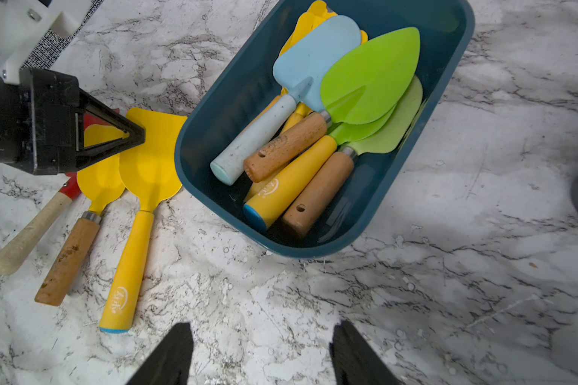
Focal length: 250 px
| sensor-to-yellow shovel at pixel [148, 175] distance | 11.1 inches |
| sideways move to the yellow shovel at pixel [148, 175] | left by 5.0 inches |
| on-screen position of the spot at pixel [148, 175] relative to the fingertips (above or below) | above |
